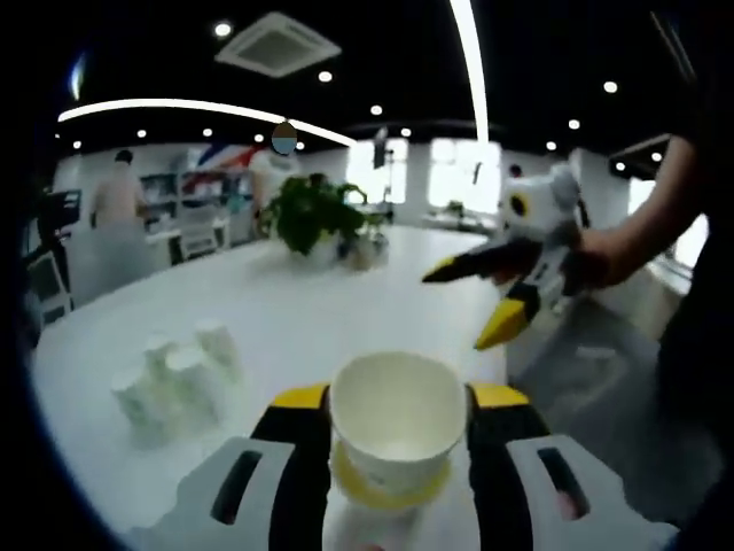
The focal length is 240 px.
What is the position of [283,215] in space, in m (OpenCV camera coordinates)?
(-0.335, -0.206, 0.681)

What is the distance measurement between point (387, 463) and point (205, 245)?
9.774ft

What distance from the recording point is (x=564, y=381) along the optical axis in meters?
0.206

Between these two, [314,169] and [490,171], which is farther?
[314,169]

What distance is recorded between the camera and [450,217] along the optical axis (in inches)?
136.80

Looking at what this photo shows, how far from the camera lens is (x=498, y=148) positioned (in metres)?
4.310

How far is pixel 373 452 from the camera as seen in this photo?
74mm

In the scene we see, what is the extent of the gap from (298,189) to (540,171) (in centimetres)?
522.7

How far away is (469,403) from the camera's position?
96 mm

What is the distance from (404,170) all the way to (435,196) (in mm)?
957

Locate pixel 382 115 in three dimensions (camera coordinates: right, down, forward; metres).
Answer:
(-0.209, -3.444, 4.210)

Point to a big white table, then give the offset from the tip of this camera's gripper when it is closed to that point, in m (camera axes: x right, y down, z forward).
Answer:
[344, 299], offset (-0.108, -0.011, 0.436)

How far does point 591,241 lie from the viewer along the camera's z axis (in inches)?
7.60

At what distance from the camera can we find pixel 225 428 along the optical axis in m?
0.189

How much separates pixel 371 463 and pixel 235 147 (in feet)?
20.241

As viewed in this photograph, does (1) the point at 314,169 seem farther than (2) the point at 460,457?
Yes

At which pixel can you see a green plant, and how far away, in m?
(307, 212), 0.647 m

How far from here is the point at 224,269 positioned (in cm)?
72.8

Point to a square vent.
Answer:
(279, 45)

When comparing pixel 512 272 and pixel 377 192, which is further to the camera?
pixel 377 192
